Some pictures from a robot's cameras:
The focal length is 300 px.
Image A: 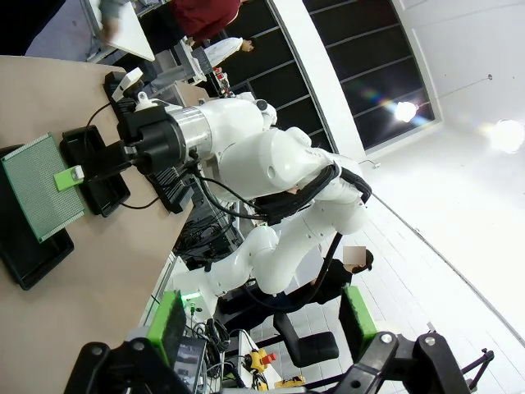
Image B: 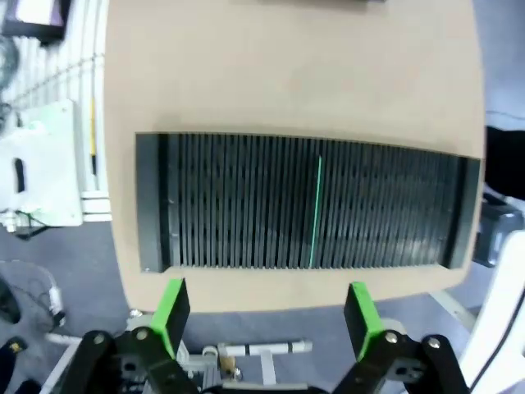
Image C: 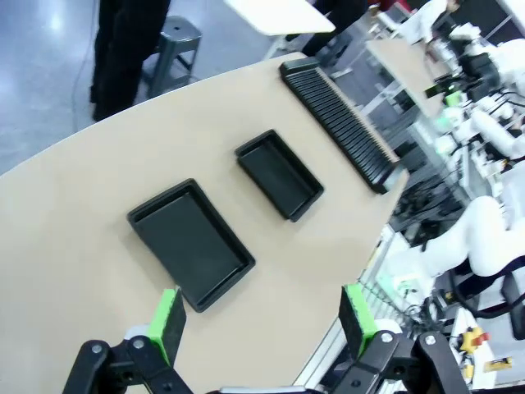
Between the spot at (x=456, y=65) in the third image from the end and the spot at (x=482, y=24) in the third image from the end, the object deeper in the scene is the spot at (x=456, y=65) in the third image from the end.
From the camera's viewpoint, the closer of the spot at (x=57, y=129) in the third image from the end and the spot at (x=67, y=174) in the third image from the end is the spot at (x=67, y=174) in the third image from the end.
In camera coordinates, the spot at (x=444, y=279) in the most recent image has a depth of 2.48 meters.
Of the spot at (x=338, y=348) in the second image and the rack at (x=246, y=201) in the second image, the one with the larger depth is the spot at (x=338, y=348) in the second image.
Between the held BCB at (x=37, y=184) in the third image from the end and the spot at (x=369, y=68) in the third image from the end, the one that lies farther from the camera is the spot at (x=369, y=68) in the third image from the end.
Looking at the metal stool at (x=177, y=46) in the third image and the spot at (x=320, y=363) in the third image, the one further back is the metal stool at (x=177, y=46) in the third image.
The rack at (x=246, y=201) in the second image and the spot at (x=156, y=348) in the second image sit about 0.29 meters from each other.
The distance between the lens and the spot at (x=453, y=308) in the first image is 2.02 meters.
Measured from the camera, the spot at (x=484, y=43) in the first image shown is 2.70 meters away.
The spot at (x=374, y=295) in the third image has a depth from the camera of 0.83 meters.
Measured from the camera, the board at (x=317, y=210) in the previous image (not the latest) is 0.38 meters away.
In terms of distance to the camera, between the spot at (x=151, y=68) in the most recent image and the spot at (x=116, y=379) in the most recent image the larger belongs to the spot at (x=151, y=68) in the most recent image.
